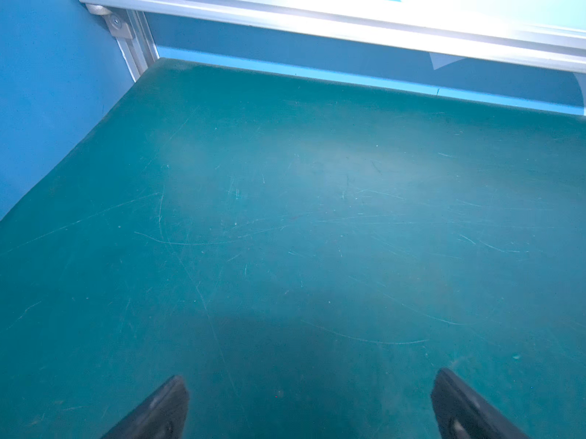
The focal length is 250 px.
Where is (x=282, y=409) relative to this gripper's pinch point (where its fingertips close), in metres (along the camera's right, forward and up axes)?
(-0.011, 0.042, -0.045)

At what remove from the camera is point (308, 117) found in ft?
0.973

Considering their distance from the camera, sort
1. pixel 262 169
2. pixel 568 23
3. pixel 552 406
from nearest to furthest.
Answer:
pixel 552 406 < pixel 262 169 < pixel 568 23

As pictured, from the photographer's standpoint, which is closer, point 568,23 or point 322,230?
point 322,230

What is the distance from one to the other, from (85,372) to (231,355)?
8.1 cm

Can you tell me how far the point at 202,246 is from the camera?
19.3cm

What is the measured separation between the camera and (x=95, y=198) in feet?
0.712

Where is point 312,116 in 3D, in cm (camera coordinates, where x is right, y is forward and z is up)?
(2.5, 29.7, 11.4)

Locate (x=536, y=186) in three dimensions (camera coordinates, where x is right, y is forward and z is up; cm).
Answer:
(25.6, 24.2, 3.2)

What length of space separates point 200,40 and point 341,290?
0.353m

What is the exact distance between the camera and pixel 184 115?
28.8 centimetres

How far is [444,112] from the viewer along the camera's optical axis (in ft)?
1.041

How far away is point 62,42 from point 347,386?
410 mm

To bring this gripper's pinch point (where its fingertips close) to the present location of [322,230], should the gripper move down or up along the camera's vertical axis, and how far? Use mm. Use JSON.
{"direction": "up", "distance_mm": 46}

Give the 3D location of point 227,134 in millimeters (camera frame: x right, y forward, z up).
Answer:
(-70, 272, 85)

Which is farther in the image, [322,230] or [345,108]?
[345,108]

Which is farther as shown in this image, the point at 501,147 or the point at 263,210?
the point at 501,147

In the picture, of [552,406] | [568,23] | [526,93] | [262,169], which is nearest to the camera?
[552,406]

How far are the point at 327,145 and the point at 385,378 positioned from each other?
0.207m

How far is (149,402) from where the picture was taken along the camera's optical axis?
7.5 centimetres

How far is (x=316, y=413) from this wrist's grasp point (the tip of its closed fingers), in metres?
0.063

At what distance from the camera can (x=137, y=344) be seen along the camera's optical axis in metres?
0.153

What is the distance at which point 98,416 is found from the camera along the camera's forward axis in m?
0.133

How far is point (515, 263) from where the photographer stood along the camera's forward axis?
0.190 metres

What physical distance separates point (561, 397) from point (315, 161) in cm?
24.2

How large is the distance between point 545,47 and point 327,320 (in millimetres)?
374

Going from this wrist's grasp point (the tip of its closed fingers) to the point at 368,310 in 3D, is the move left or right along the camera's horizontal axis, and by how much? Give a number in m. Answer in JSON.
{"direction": "right", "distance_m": 0.048}
